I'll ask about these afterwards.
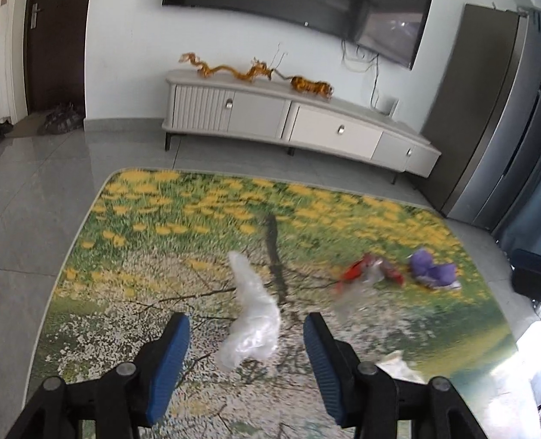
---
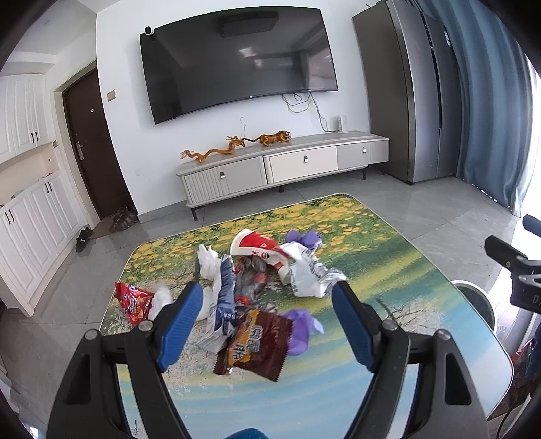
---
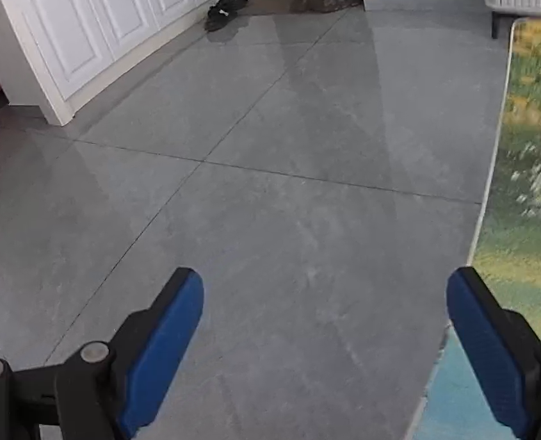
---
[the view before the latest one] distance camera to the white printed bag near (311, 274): 268 millimeters
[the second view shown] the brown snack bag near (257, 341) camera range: 159 millimeters
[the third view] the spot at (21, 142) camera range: 1759 millimeters
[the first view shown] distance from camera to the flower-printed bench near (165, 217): 269 millimeters
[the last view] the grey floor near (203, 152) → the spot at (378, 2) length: 1131 millimeters
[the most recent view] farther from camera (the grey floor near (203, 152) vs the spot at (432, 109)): The grey floor near (203, 152)
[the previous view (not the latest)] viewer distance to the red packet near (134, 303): 281 millimeters
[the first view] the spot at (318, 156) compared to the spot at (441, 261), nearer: The spot at (441, 261)
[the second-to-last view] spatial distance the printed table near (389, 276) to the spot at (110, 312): 495 millimeters
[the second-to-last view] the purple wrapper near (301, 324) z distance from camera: 160 millimeters
